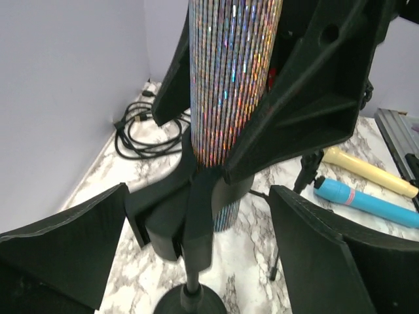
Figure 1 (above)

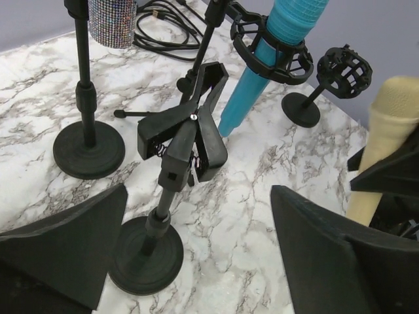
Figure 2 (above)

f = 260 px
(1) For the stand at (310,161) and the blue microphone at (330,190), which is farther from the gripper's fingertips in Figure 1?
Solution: the blue microphone
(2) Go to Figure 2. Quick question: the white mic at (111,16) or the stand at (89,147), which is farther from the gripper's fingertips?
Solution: the stand
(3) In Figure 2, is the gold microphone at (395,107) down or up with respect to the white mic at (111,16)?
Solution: down
